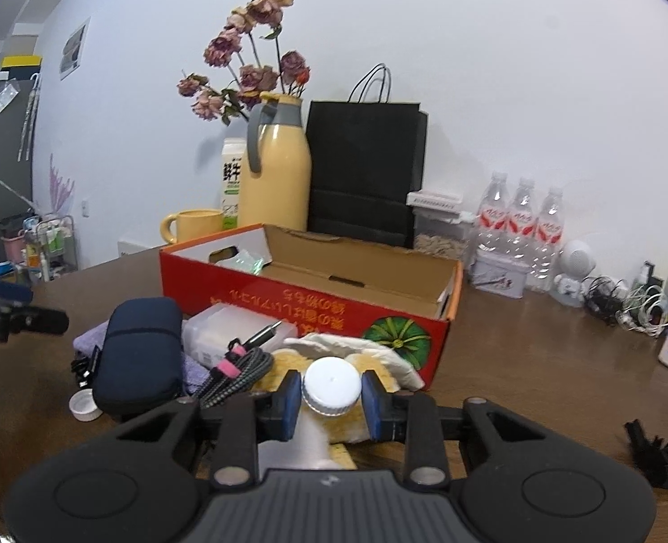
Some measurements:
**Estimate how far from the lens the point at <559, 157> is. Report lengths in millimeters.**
562 mm

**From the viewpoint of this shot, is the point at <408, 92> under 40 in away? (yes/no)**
yes

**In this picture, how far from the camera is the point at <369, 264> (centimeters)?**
50.0 cm

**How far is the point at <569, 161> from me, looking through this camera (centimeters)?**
55.3 cm

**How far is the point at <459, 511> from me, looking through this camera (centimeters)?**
4.2 cm

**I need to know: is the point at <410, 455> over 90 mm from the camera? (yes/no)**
no

